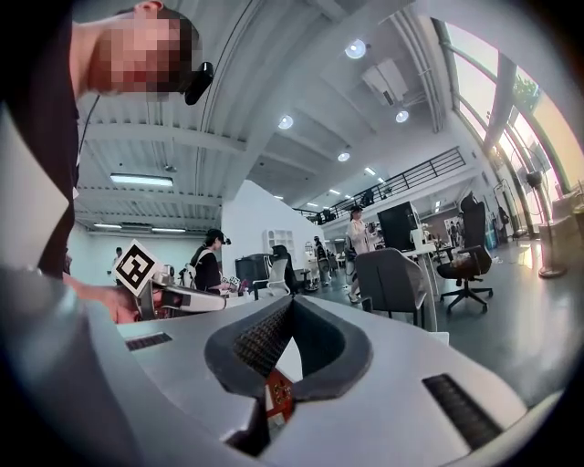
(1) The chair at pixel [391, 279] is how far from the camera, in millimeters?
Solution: about 702 mm
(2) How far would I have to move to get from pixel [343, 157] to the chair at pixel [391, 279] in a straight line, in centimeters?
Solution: about 623.4 cm
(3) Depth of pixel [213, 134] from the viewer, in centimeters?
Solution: about 156.1 cm
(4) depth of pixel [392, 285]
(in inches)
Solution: about 27.5 in
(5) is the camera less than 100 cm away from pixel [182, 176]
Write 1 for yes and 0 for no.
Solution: 0
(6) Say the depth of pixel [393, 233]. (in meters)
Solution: about 1.279 m
